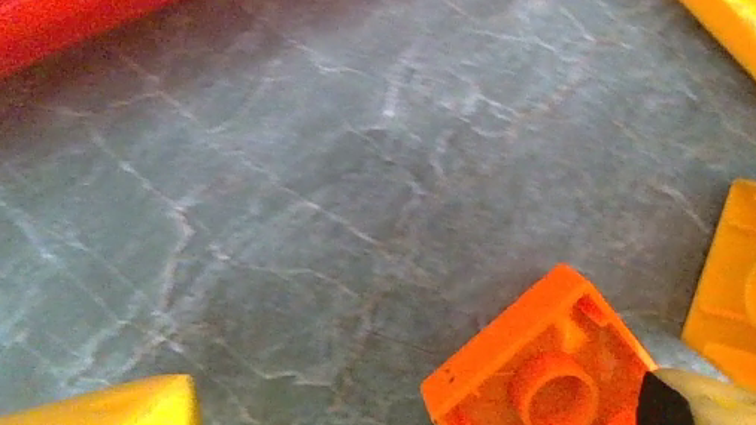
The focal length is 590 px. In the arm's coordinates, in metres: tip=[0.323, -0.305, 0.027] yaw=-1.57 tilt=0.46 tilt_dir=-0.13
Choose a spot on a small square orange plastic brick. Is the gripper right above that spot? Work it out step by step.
Small square orange plastic brick: at (536, 397)
Spot straight below the gripper: (407, 376)
Gap right in the picture: about 0.020 m
Gap up in the picture: about 0.001 m
Picture right, in the arm's axes = (cos(yaw), sin(yaw)) = (cos(-1.57), sin(-1.57)) = (0.001, -1.000)
Picture up, in the arm's axes = (-sin(yaw), cos(yaw)) = (1.000, 0.001)
Move = gap right * picture right + gap up * picture up = 0.020 * (0.001, -1.000) + 0.001 * (1.000, 0.001) = (0.001, -0.020) m
Target = tip + move = (0.323, -0.305) + (0.001, -0.020) = (0.324, -0.325) m
Distance to move = sqrt(0.001^2 + (-0.020)^2) = 0.02002 m
Lined up (within 0.02 m)? 0.02002 >= 0.02, so no
